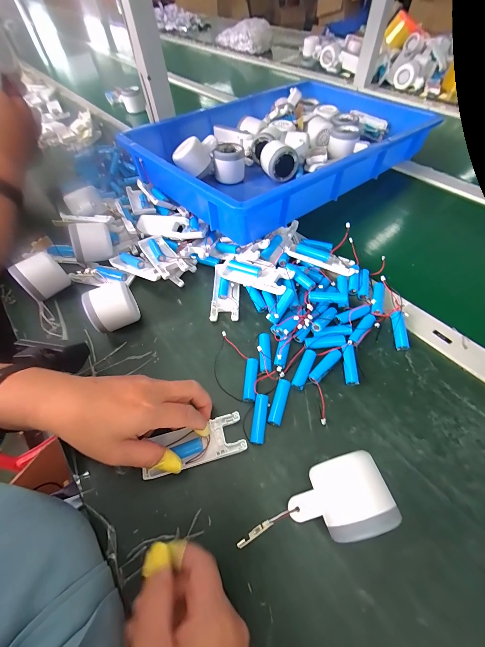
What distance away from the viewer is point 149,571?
19.2 cm

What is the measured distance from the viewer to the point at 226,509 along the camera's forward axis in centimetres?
25.1

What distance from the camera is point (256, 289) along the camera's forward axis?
36.9cm

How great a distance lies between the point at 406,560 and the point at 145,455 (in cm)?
24.2

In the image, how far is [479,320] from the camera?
733mm

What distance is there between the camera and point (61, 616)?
6.91 inches

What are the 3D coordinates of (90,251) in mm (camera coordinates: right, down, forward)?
(-240, -114, 412)

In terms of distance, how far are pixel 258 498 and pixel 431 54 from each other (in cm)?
123.5

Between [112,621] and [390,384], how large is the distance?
0.33 meters

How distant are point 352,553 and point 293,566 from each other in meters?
0.05

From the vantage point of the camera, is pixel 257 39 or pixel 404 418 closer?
pixel 404 418

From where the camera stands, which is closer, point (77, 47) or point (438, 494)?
point (438, 494)

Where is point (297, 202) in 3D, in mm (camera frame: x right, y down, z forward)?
(82, -177, 383)

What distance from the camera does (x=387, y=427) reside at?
0.931 ft

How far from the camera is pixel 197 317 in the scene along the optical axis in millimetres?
371

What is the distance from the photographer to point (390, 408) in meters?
0.29

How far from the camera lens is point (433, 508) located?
237mm

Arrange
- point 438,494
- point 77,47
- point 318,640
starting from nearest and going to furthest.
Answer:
point 318,640
point 438,494
point 77,47

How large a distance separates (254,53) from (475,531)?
152.5 cm

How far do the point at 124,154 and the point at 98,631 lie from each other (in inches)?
27.35

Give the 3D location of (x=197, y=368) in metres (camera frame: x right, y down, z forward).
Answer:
(-0.058, 0.058, 0.334)

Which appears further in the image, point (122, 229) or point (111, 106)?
point (111, 106)

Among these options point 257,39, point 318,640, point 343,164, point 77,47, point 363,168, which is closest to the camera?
point 318,640
